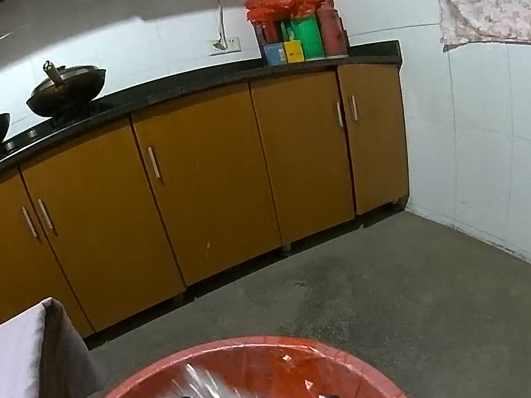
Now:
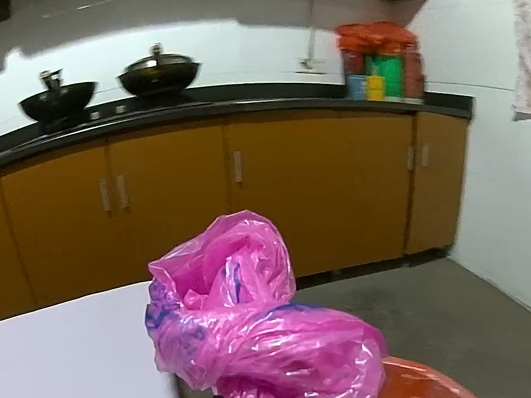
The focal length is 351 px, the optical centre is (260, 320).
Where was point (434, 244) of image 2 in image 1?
[387, 198]
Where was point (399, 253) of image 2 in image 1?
[351, 215]
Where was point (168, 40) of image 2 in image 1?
[75, 54]
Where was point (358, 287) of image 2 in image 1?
[311, 259]
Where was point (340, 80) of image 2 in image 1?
[257, 53]
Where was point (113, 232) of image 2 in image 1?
[46, 256]
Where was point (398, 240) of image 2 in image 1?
[347, 202]
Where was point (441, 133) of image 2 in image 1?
[367, 83]
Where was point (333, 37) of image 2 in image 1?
[242, 12]
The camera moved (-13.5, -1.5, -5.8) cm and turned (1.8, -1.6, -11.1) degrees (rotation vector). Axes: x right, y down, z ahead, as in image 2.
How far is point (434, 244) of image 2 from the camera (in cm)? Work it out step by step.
Match in image 1: (387, 198)
Lens distortion: too large to triangulate
Depth: about 155.7 cm
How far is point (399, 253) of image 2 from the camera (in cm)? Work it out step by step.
Match in image 1: (351, 215)
Lens distortion: too large to triangulate
Depth: about 152.1 cm
